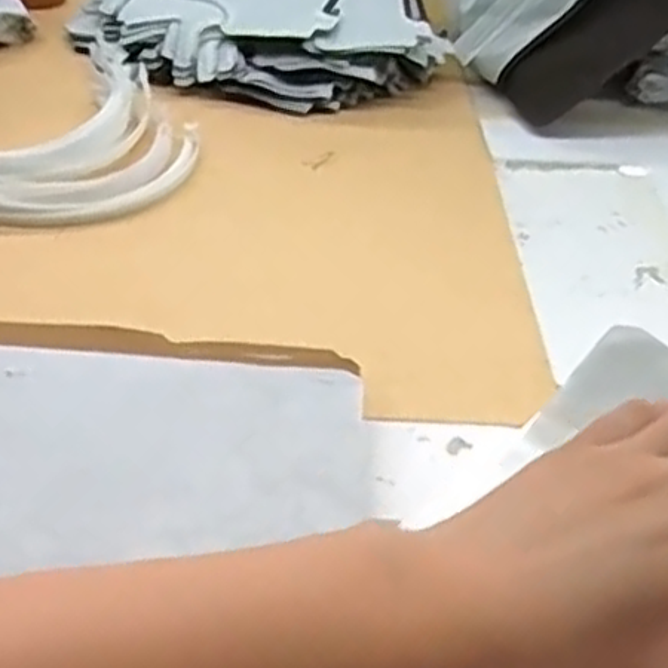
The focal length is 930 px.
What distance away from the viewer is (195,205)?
752mm

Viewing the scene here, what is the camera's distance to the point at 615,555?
0.288m

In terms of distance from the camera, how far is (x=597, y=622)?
282 millimetres

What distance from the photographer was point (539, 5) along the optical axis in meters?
0.905

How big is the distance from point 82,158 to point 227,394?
298 mm

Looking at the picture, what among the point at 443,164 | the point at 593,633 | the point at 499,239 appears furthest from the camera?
the point at 443,164

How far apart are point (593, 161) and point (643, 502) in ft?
1.984

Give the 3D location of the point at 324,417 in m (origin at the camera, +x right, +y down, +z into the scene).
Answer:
(-0.006, 0.050, 0.555)

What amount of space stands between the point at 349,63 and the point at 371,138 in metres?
0.086

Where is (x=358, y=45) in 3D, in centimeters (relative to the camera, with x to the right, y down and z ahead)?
(2.3, -27.2, 87.9)

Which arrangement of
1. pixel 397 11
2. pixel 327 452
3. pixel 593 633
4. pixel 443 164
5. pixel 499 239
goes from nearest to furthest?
pixel 593 633
pixel 327 452
pixel 499 239
pixel 443 164
pixel 397 11

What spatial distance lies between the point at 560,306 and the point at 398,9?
38.1cm

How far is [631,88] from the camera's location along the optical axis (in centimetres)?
94.0

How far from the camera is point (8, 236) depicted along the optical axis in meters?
0.697

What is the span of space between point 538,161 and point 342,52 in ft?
0.681

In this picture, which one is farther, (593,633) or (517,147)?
(517,147)

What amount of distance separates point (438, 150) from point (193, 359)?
1.200ft

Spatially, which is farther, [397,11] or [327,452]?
[397,11]

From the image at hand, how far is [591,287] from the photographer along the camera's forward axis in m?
0.710

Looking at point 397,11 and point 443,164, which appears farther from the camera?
point 397,11

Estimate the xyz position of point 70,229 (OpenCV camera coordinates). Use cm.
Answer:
(-20.3, -8.1, 71.1)

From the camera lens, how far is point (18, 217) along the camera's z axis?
0.708 metres

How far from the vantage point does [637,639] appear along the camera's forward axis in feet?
0.951
